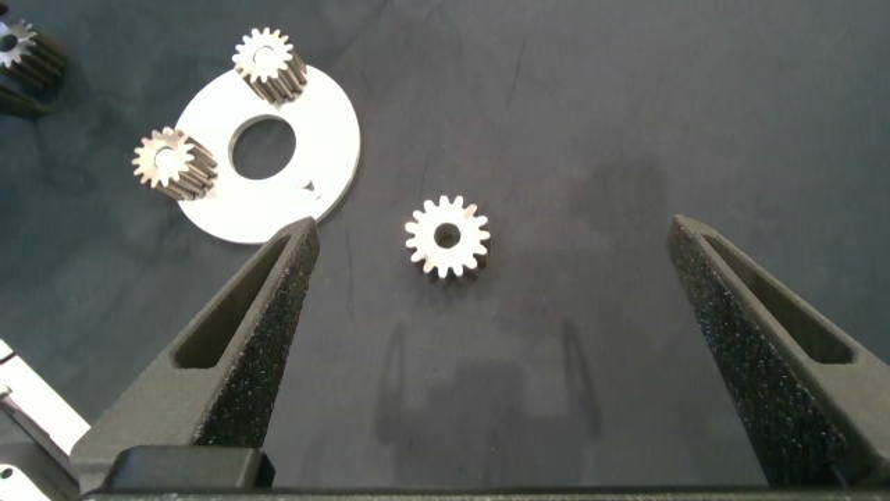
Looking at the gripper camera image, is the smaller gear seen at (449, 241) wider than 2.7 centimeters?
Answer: Yes.
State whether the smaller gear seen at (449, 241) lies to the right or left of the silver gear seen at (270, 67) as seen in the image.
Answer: Right.
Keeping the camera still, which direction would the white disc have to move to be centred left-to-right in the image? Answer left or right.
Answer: Right.
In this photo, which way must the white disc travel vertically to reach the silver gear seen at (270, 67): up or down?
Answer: Up.
